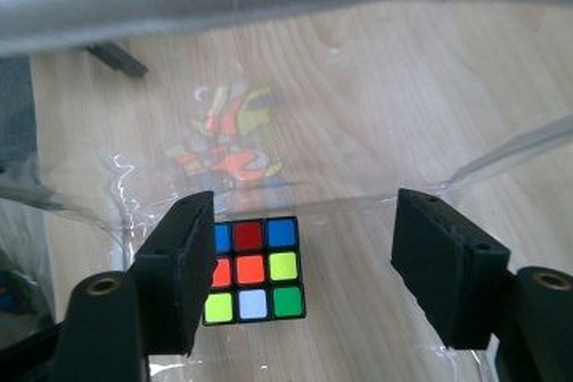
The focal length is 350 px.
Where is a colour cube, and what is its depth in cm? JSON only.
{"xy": [257, 293], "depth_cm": 18.4}
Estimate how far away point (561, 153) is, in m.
0.257
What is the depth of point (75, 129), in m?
0.277
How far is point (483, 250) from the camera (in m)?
0.067
